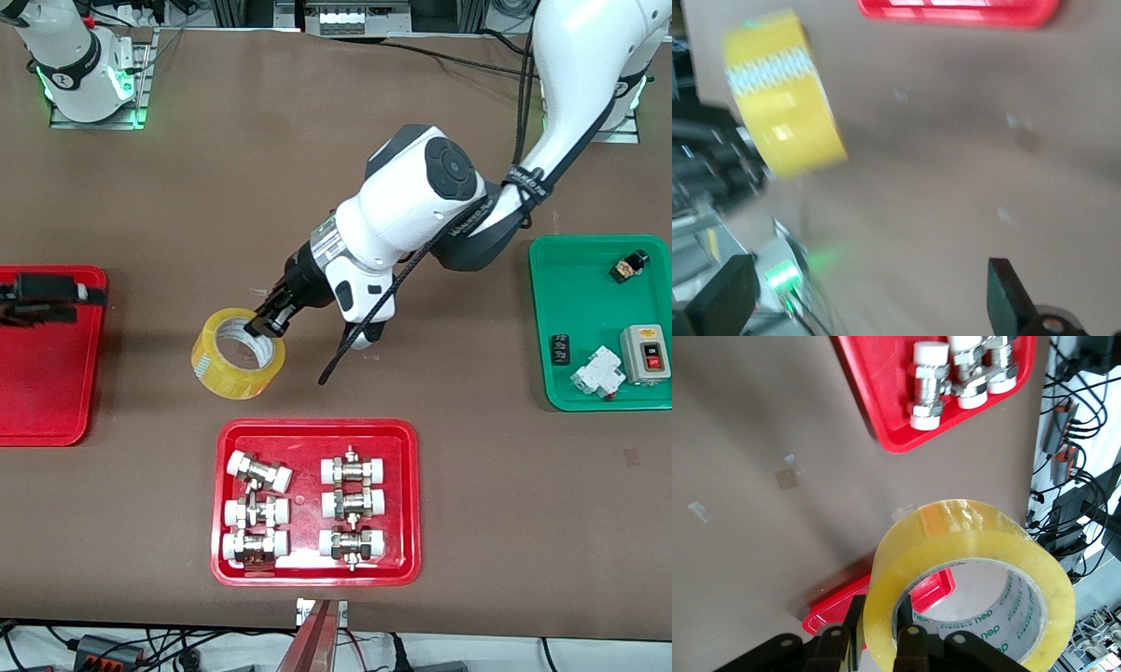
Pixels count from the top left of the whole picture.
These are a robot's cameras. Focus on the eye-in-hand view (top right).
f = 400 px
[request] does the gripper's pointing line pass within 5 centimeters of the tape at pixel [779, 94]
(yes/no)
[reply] no
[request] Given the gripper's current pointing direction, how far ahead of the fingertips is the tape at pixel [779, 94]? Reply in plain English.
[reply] The fingertips would come level with the tape at pixel [779, 94] after a forward move of 11.8 centimeters.
